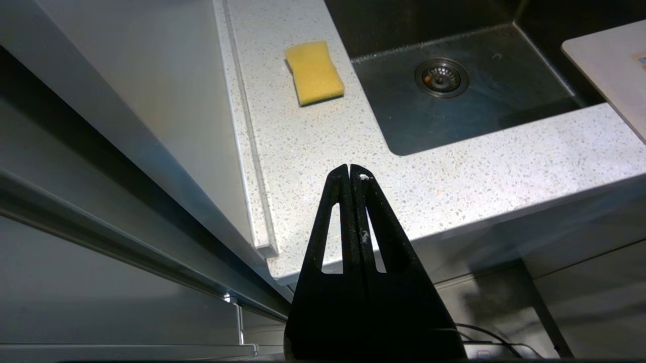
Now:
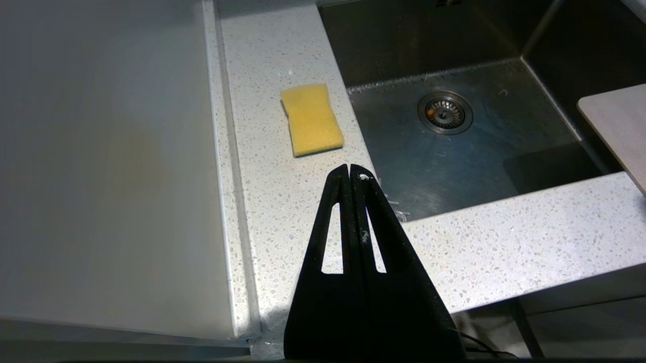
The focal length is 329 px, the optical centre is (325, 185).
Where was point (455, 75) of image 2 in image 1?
[450, 43]
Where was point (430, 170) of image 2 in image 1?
[429, 131]
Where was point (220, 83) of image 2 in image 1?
[229, 44]
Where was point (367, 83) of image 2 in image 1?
[366, 54]
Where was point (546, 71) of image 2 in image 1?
[537, 33]
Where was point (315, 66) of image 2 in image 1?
[315, 29]
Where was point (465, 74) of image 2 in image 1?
[459, 42]
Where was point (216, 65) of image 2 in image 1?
[224, 29]
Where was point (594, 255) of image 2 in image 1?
[579, 174]
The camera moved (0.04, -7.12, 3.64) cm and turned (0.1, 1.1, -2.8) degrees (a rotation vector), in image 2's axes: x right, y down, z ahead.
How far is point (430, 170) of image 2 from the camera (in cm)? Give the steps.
Match in image 1: (429, 131)
Lens distortion: small
Without the rotation = (429, 131) rotated by (-0.1, -1.1, 2.8) degrees = (425, 137)
Parallax in y = 137 - 170 = -33 px
Pixels from centre = 137 - 185 = -48 px
Depth = (focal length * move down - pixels from centre * move ahead) / parallax = (329 * (-7.12) - (-48) * 3.64) / (-33) = (-2342.48 - (-174.72)) / (-33) = -2167.76 / (-33) = 65.7 cm
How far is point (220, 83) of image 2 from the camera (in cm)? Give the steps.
Match in image 1: (229, 44)
Lens distortion: small
Without the rotation = (229, 44) rotated by (-0.1, -1.1, 2.8) degrees = (229, 39)
Parallax in y = 39 - 83 = -44 px
Pixels from centre = 39 - 185 = -146 px
Depth = (focal length * move down - pixels from centre * move ahead) / parallax = (329 * (-7.12) - (-146) * 3.64) / (-44) = (-2342.48 - (-531.44)) / (-44) = -1811.04 / (-44) = 41.2 cm
